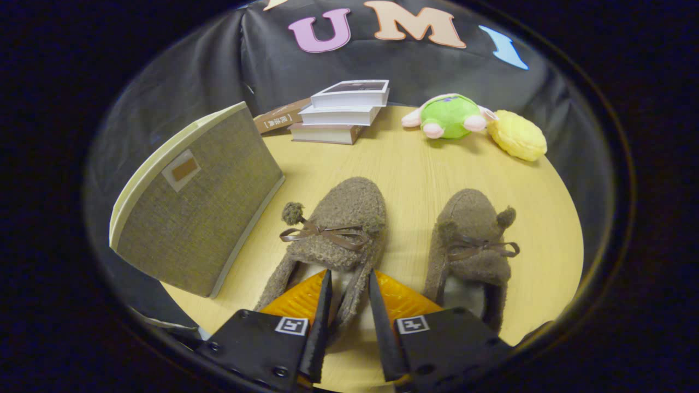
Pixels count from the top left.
What is the distance between the camera and the surface at <343, 174>? No need to be exact.
30 cm.
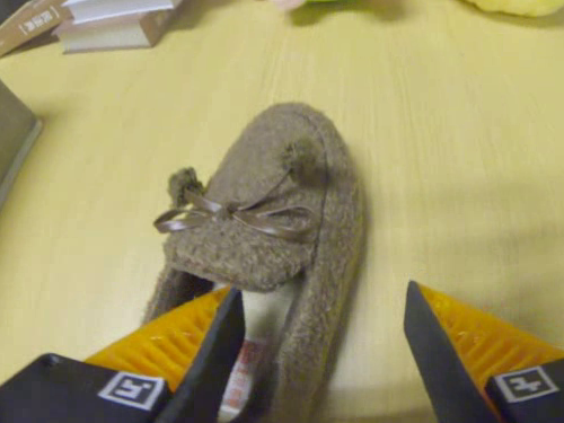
What is the distance between the camera and the surface at <450, 377>? No need to be exact.
9 cm.
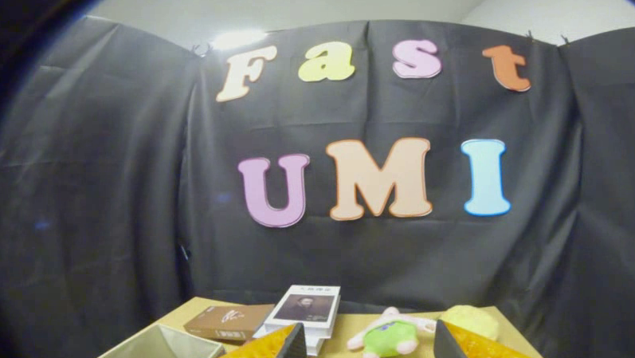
What is the distance between the camera and the surface at <498, 53>? No need to be exact.
79 cm.
